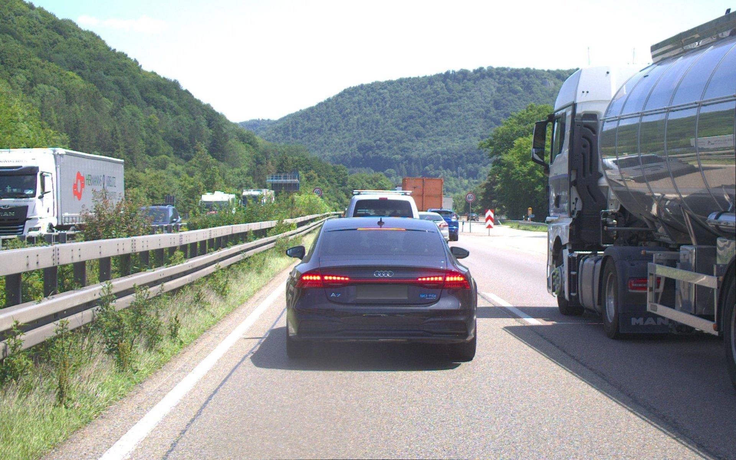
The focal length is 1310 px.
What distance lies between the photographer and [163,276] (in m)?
15.7

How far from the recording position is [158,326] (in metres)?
12.8

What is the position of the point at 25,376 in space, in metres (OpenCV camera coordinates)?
(-2.36, 1.04, 9.11)

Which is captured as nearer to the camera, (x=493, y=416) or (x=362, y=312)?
(x=493, y=416)

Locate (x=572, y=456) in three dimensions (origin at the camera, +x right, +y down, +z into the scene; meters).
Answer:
(1.28, 1.42, 8.13)

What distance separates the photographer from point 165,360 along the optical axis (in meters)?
12.4

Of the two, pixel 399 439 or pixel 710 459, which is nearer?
pixel 710 459

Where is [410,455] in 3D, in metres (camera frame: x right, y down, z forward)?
(0.28, 1.41, 8.12)

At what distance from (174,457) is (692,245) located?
8.47 m

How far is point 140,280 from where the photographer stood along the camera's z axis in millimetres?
14181

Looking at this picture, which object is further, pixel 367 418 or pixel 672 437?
pixel 367 418

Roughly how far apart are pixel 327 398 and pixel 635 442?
9.12 feet

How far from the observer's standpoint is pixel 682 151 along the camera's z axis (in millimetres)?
13028

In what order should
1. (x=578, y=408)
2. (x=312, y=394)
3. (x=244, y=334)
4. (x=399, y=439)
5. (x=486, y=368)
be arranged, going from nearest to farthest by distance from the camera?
(x=399, y=439), (x=578, y=408), (x=312, y=394), (x=486, y=368), (x=244, y=334)

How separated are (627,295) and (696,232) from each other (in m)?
1.09

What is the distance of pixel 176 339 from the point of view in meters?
13.8

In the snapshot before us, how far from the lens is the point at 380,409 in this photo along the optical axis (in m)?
9.96

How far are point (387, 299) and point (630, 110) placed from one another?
5.11m

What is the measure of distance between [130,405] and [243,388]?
48.6 inches

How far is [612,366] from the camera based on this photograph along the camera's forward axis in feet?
42.5

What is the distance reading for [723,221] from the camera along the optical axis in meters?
12.9

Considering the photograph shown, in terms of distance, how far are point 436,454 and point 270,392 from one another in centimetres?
288

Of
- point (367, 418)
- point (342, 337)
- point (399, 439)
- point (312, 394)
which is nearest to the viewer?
point (399, 439)
